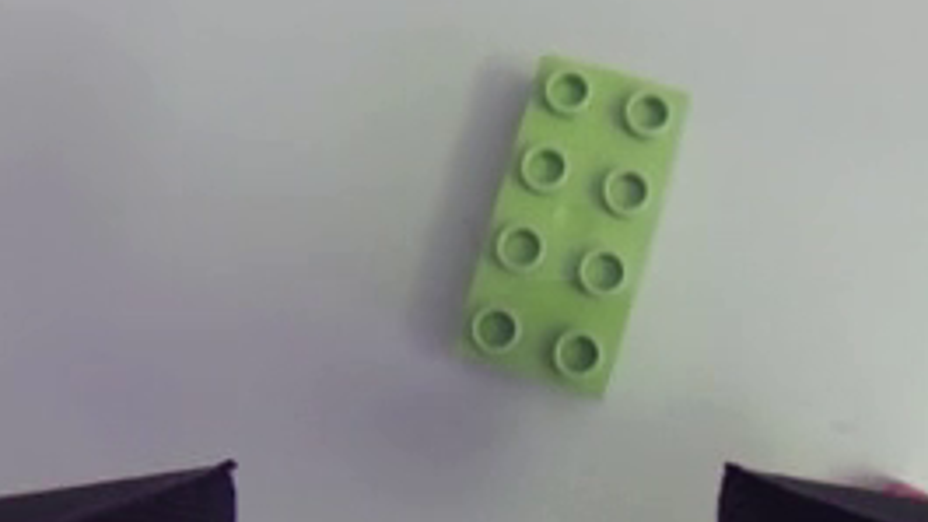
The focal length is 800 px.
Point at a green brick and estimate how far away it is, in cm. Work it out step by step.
Pixel: (600, 127)
Opposite edges: (529, 374), (616, 75)
Size in pixels = √((616 - 529)² + (374 - 75)²) = 311 px
True size ≈ 6.1 cm
Distance = focal length × true size / size in pixels = 800 × 6.1 / 311 = 15.7 cm
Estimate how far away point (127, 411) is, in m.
0.18
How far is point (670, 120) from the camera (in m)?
0.15
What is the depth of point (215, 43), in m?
0.18
